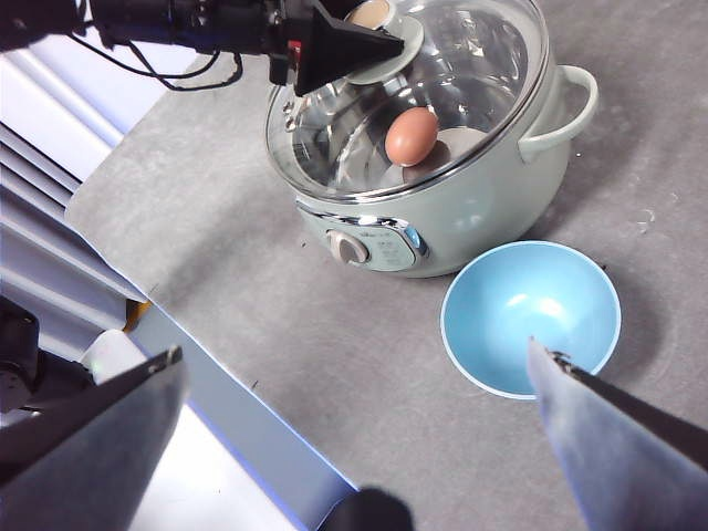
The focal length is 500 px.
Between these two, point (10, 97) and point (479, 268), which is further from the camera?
point (10, 97)

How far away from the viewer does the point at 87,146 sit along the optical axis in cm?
146.5

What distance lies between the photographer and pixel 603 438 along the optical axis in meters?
0.101

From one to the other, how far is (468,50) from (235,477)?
43.8 cm

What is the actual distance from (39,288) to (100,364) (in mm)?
1092

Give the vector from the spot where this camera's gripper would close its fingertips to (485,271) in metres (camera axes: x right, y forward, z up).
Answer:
(0.095, 0.255, 0.020)

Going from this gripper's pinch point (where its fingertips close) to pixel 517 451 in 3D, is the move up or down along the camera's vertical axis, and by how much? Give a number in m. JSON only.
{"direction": "down", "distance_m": 0.109}

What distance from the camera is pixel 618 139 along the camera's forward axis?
0.448m

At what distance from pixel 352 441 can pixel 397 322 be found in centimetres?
10.9

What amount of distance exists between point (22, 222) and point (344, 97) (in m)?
1.386

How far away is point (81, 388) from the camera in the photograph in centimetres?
56.1

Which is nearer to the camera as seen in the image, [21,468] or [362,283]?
[21,468]

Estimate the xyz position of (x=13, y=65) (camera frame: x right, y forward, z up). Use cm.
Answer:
(-87.8, 125.0, 50.0)

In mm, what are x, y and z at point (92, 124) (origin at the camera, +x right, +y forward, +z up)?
(-772, 1432, 399)

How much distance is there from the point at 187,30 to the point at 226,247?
0.299m

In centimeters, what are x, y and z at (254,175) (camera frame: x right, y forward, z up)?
(-13.9, 64.2, 11.5)

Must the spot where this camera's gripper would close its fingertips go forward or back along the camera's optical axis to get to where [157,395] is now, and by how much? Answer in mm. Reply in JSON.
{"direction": "back", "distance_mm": 23}

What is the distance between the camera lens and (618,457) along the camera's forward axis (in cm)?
9.7

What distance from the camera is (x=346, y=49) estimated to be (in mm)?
355

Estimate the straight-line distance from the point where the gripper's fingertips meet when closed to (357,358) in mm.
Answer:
321

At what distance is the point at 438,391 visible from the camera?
40.4 cm

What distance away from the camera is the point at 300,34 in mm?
340

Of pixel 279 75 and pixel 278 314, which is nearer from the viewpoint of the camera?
pixel 279 75

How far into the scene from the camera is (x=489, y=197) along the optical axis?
0.364 meters

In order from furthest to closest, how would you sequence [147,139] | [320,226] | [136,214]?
[147,139]
[136,214]
[320,226]

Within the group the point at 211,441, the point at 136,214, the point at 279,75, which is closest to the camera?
the point at 279,75

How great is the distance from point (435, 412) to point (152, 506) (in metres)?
0.290
